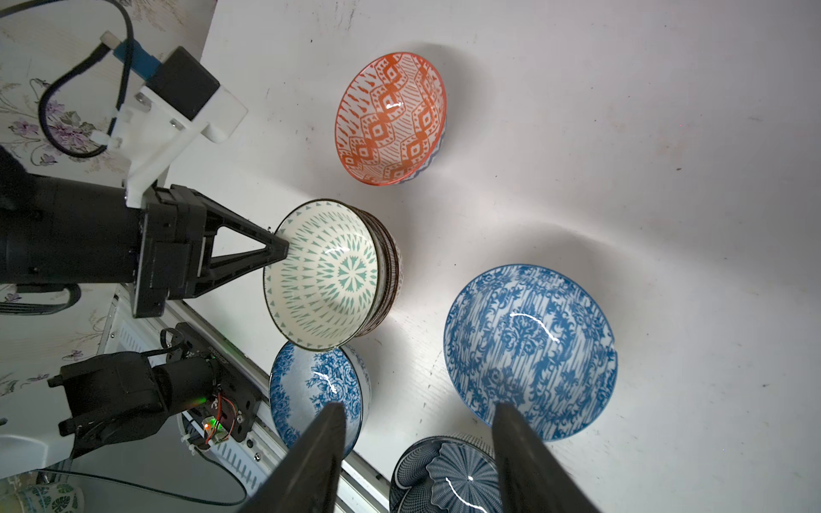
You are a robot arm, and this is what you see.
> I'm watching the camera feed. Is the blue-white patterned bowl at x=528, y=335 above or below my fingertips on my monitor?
Above
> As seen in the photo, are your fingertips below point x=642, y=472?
No
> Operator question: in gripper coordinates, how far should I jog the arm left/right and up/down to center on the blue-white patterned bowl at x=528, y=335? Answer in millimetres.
Right 100 mm, down 83 mm
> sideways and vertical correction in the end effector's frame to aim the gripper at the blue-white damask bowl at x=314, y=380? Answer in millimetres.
Left 113 mm, down 180 mm
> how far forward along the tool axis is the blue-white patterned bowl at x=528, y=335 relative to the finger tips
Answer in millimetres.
133 mm
